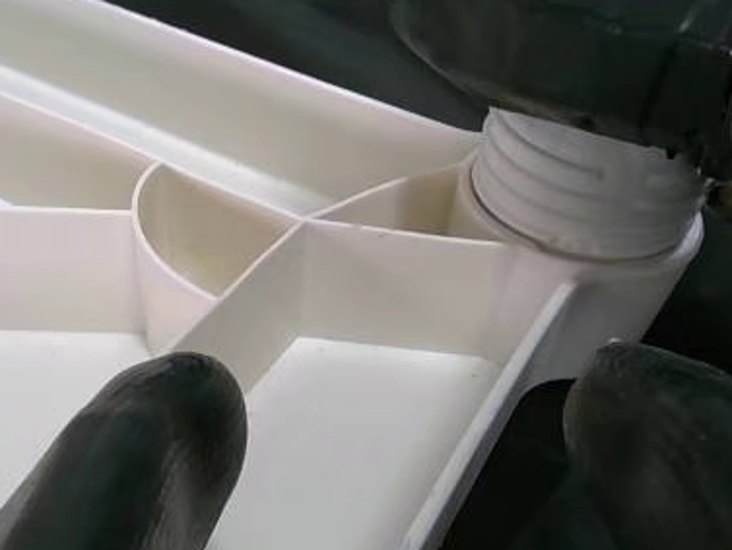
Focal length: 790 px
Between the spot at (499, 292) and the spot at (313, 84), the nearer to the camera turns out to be the spot at (499, 292).
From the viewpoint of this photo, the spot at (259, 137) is 20.8 centimeters away.
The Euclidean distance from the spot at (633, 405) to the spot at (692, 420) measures 1.0 centimeters.
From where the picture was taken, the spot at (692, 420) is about 7.4 centimeters away.
